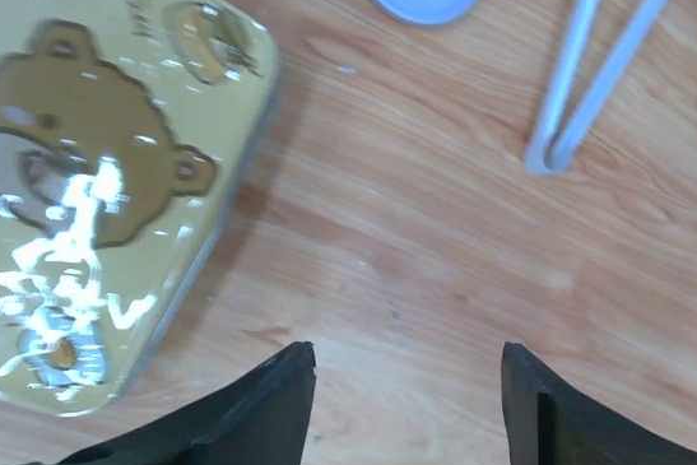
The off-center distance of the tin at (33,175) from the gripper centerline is 144 mm to the left.
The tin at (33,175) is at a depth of 206 mm.
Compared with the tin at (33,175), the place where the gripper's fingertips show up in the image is lower.
